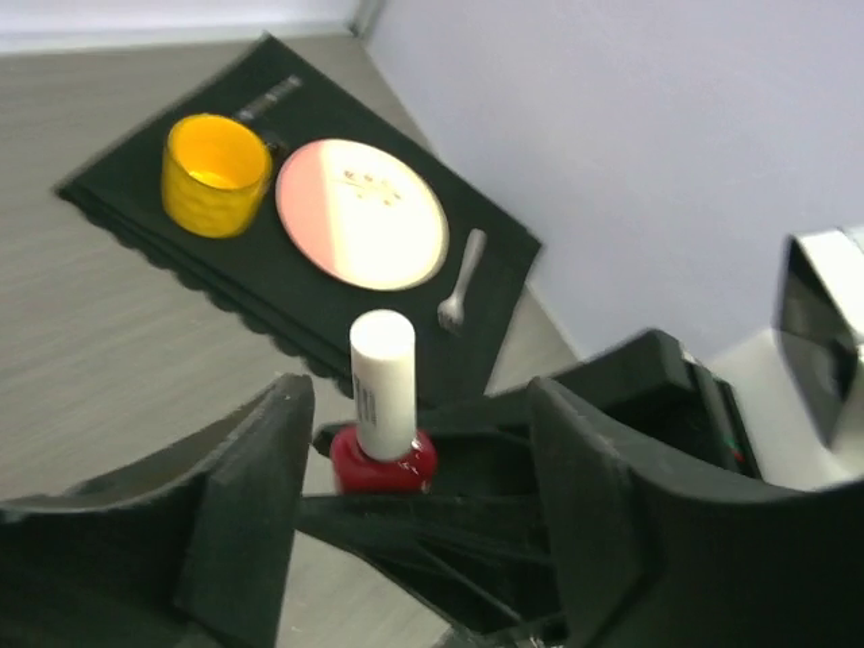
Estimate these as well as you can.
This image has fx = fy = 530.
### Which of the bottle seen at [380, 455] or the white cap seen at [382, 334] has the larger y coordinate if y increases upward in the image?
the white cap

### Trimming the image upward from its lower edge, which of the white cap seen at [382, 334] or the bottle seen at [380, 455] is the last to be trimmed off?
the white cap

